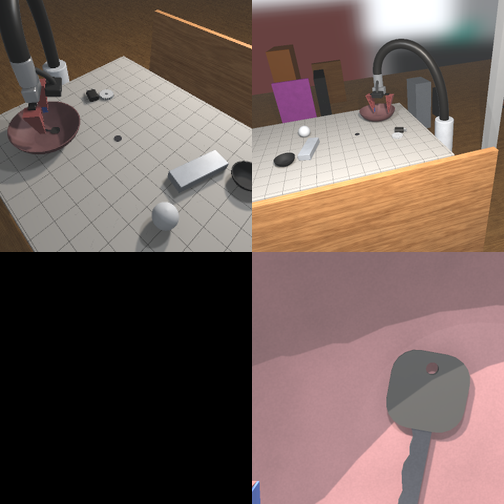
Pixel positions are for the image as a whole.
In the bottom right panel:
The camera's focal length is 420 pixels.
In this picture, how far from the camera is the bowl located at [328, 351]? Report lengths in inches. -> 5.2 inches
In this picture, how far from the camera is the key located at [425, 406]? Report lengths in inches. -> 5.3 inches
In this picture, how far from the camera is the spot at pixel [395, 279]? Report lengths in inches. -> 5.0 inches
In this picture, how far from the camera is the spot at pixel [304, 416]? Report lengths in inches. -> 5.3 inches
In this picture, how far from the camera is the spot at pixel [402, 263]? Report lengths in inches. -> 4.9 inches
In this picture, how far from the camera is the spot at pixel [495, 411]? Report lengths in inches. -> 5.4 inches
